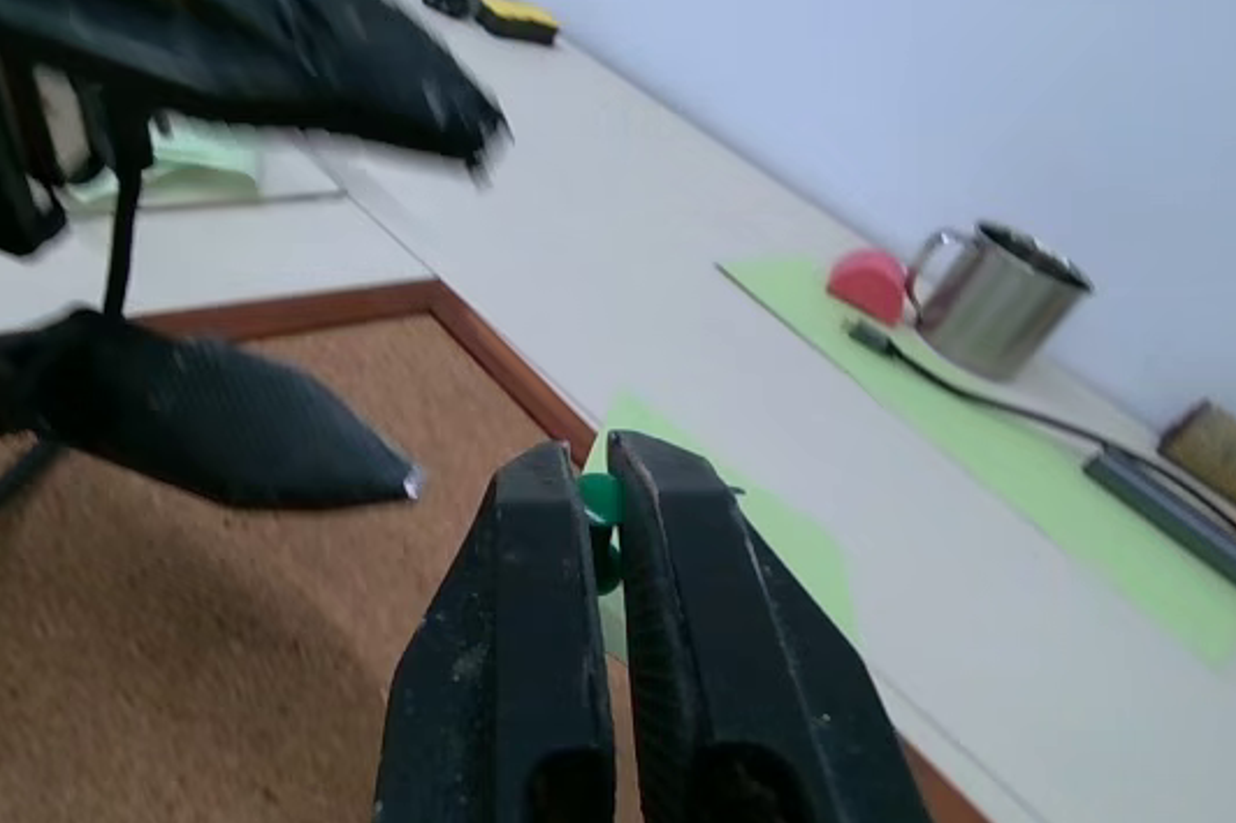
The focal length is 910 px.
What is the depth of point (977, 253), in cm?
50.7
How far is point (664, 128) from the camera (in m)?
0.691
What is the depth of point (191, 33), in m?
0.104
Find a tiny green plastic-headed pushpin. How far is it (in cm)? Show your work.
Pixel: (611, 518)
Edge pixels: (597, 474), (618, 586)
Size in the image = sqrt((618 - 597)^2 + (586 - 474)^2) = 114 px
True size: about 1.2 cm
Distance from the camera = focal length * true size / size in the image = 910 * 1.2 / 114 = 9.6 cm
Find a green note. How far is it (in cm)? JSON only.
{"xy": [1028, 467], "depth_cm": 45.3}
